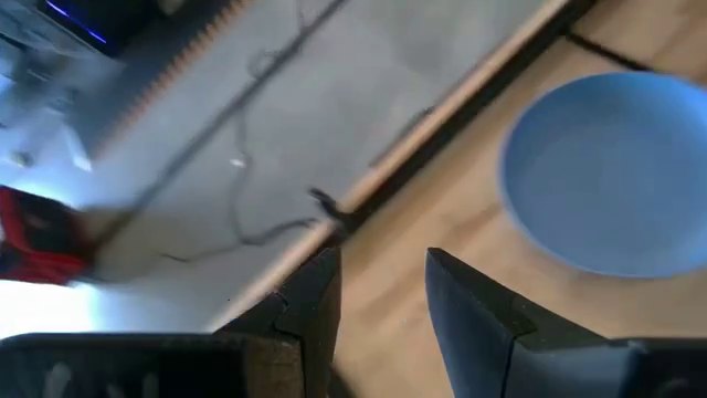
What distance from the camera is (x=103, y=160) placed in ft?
6.83

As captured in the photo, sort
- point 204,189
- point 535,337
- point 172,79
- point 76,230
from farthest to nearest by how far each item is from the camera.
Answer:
point 172,79, point 76,230, point 204,189, point 535,337

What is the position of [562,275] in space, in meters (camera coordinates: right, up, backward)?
(0.196, -0.070, -0.337)

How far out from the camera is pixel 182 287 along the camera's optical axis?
1595 millimetres

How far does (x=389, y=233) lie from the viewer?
16.17 inches

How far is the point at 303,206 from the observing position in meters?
1.49

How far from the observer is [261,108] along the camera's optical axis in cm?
174.1

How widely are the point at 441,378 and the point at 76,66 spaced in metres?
3.18

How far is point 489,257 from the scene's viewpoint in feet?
1.20

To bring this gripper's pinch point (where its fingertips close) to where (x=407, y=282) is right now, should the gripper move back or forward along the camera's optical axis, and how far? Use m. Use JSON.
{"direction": "forward", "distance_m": 0.278}

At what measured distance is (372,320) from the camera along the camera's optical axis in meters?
0.39

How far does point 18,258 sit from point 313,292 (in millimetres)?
2063

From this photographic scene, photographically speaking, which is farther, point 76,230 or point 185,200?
point 76,230

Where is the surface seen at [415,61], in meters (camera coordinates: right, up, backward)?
(0.252, 0.590, -1.496)

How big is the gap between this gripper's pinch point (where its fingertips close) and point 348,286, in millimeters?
310

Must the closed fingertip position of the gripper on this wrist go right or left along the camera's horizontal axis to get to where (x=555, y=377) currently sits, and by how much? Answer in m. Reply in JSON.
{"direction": "right", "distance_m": 0.018}

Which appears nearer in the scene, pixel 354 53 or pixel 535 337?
pixel 535 337

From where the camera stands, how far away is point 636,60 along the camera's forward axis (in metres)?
0.37

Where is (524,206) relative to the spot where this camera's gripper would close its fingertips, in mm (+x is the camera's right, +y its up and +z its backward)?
(154, 15, -237)

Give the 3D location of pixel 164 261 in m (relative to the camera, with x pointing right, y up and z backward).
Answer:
(-0.908, -0.281, -1.683)

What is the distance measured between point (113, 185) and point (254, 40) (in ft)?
3.69

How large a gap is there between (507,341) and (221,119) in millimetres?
1949

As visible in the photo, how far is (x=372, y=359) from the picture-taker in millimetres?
375

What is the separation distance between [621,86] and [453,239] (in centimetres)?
22.0

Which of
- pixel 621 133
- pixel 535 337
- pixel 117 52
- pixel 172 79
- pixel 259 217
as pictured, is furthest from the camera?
pixel 117 52

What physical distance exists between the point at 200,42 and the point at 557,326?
2419 mm

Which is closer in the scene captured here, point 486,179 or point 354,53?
point 486,179
